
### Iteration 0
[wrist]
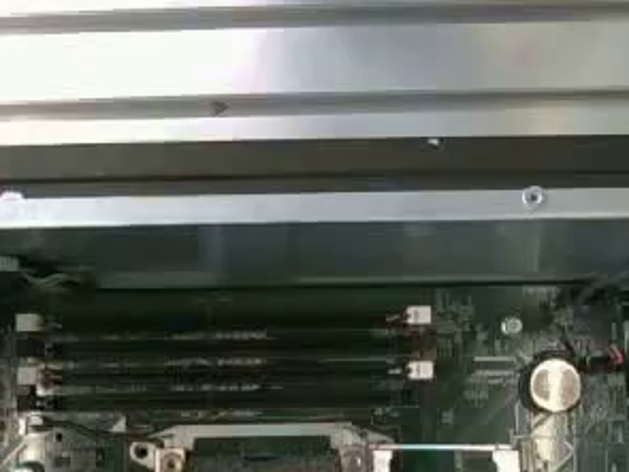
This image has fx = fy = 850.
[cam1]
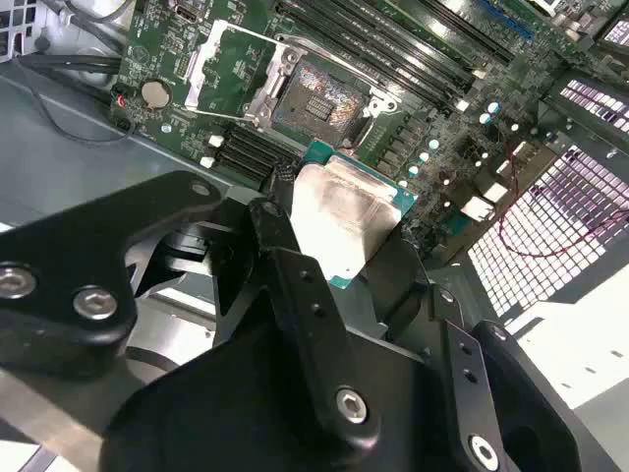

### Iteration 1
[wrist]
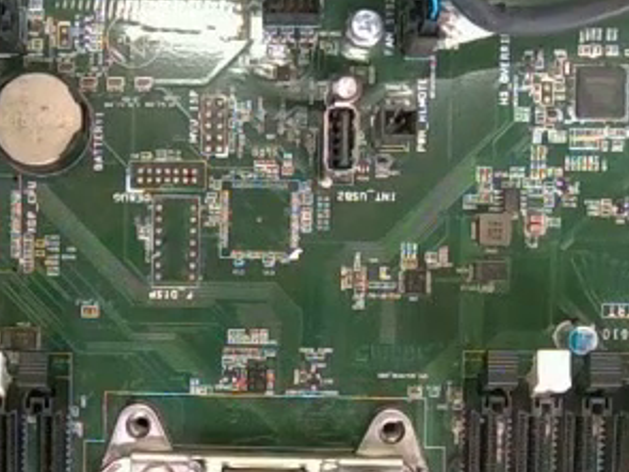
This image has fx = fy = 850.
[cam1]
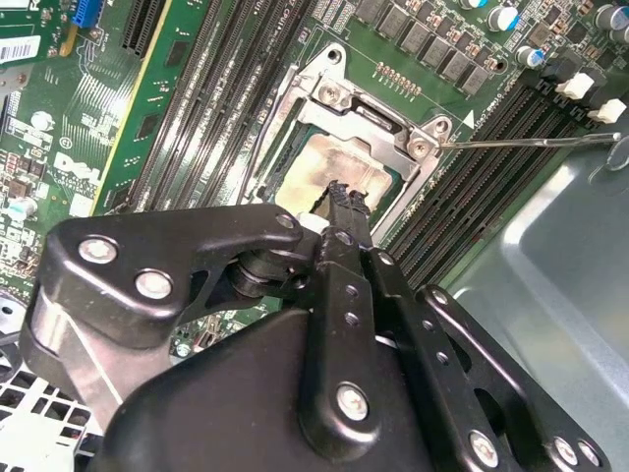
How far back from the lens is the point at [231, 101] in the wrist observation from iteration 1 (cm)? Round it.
19 cm

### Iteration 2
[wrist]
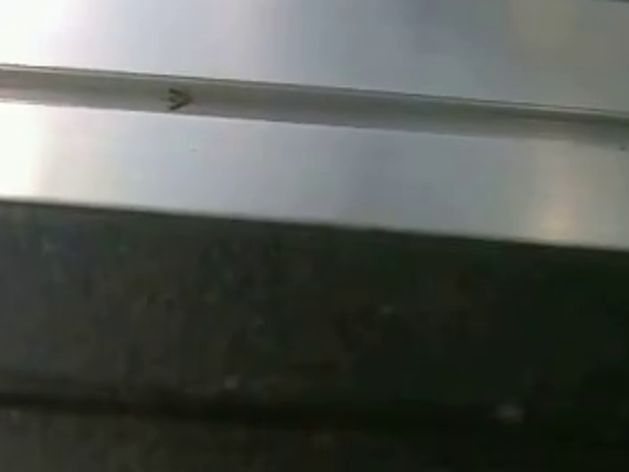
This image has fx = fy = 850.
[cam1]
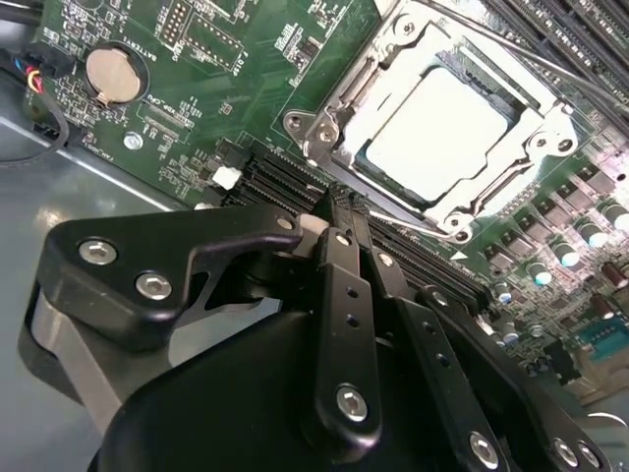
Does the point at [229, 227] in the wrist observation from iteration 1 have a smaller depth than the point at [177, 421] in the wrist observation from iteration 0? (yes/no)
Yes
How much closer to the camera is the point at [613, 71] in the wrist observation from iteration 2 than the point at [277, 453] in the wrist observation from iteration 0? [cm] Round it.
8 cm
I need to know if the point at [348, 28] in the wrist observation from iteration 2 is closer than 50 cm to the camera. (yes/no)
Yes
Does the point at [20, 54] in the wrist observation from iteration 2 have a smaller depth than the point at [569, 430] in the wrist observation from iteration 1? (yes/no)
No
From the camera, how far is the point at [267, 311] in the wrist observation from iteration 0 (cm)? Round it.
33 cm
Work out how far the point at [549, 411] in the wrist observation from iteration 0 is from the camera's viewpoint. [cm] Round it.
33 cm
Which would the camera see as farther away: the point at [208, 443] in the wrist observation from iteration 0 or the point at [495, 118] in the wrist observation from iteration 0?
The point at [495, 118] in the wrist observation from iteration 0
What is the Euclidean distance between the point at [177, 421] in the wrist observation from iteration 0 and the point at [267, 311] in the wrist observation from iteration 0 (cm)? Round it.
6 cm
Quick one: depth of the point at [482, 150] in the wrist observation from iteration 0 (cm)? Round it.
19 cm
